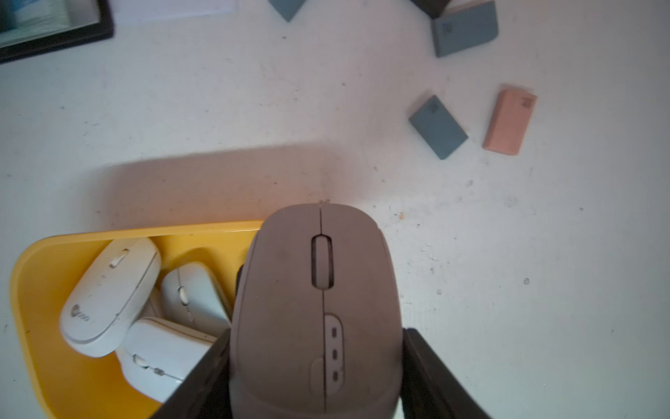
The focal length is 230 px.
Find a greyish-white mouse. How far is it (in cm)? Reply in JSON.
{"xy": [317, 329], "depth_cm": 7.5}
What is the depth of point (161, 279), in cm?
23.3
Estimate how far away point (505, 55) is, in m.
0.199
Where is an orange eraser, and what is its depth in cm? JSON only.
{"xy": [515, 105], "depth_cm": 19.8}
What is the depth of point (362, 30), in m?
0.203
